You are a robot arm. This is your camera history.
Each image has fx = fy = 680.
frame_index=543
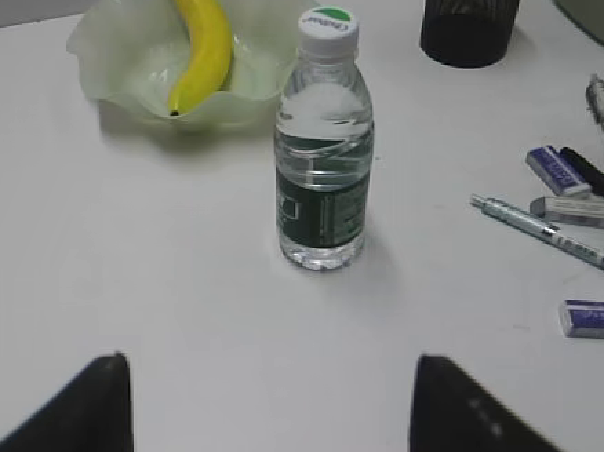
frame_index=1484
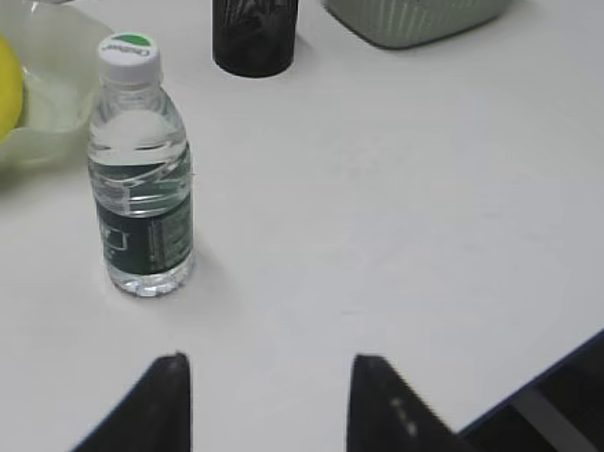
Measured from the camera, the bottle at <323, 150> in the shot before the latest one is 15 inches away.
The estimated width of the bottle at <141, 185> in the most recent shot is 2 inches.
